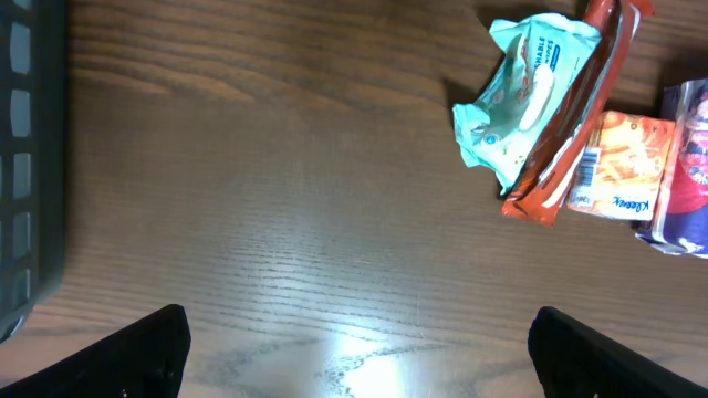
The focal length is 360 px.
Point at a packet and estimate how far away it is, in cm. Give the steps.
Pixel: (623, 160)
Edge pixels: (608, 217), (633, 115)
Size in the image = √((633 - 608)² + (217 - 115)²) = 105 px
True size ≈ 7.3 cm
Distance from the camera = focal length · true size / size in the image = 360 · 7.3 / 105 = 25.0 cm
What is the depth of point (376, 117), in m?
0.27
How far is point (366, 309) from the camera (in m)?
0.29
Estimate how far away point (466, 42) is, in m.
0.26
